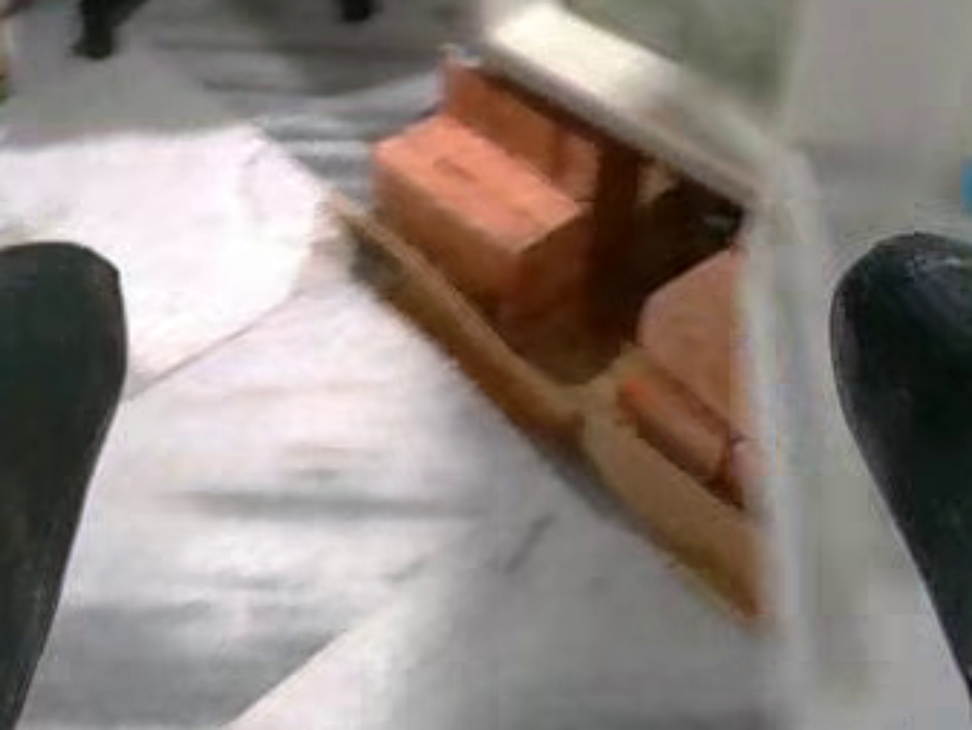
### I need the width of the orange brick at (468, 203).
4.8in.

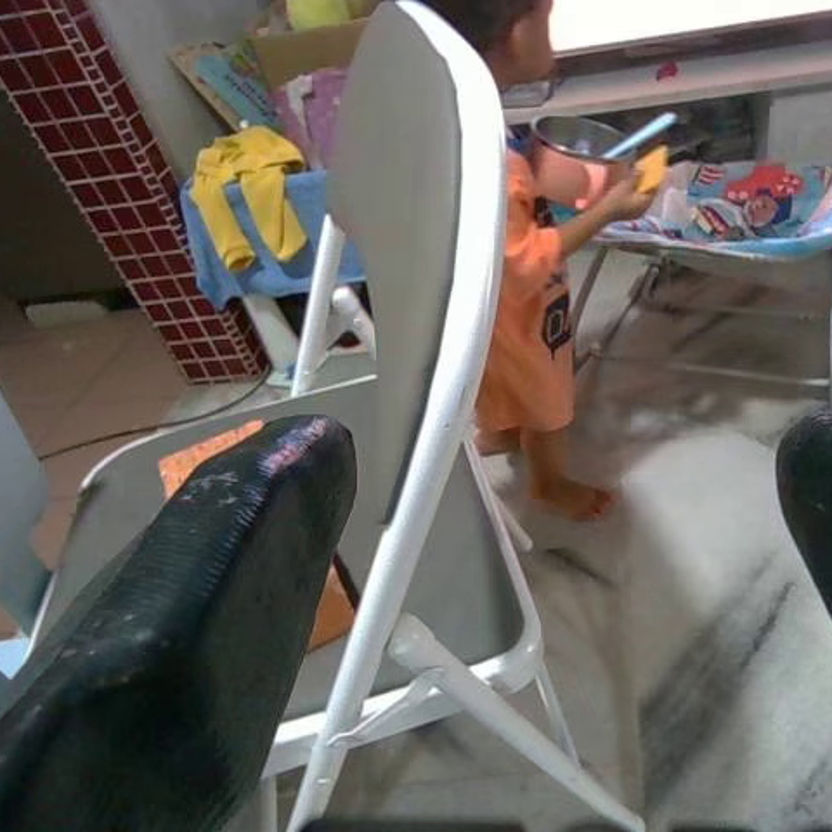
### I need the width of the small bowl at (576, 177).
4.5in.

